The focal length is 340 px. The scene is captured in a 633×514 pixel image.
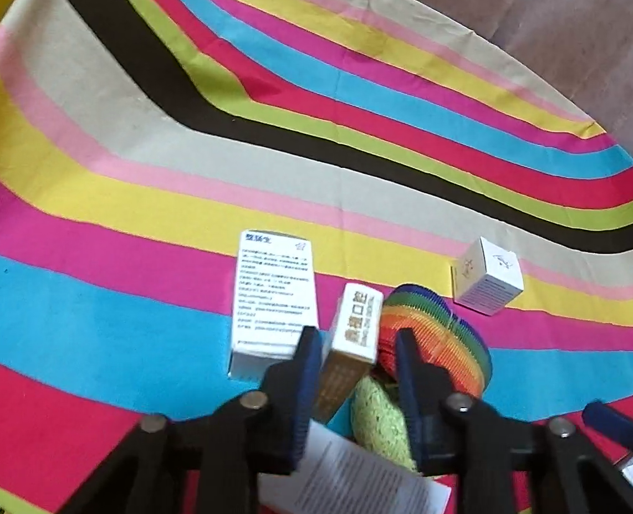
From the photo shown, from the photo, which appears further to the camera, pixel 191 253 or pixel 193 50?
pixel 193 50

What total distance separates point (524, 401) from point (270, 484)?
20.2cm

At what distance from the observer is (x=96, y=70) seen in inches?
7.60

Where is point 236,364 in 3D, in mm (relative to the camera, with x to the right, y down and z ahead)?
(-37, 49, 148)

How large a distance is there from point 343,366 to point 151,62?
27.9 centimetres

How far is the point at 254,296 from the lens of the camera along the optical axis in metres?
0.15

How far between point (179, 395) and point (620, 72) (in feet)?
2.69

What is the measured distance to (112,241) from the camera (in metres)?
0.19

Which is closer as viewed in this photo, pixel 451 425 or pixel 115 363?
pixel 451 425

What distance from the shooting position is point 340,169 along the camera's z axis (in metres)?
0.31

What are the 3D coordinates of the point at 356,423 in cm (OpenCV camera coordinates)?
(1.8, 8.5, 15.8)

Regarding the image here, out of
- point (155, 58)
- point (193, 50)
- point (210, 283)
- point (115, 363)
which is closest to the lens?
point (115, 363)

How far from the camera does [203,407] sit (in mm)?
150

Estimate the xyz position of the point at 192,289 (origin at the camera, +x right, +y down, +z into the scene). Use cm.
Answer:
(-7.3, 1.9, 18.9)

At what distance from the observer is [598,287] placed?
359 mm

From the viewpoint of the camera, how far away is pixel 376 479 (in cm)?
11.8

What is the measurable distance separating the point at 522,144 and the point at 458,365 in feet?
1.64

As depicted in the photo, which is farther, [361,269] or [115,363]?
[361,269]

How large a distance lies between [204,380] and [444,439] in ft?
0.42

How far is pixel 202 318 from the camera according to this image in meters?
0.18

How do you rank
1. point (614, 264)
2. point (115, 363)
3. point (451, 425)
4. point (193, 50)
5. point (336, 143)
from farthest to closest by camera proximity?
point (614, 264) → point (336, 143) → point (193, 50) → point (115, 363) → point (451, 425)

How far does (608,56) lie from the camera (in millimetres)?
378

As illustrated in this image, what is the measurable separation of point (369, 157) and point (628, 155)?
53.0 centimetres
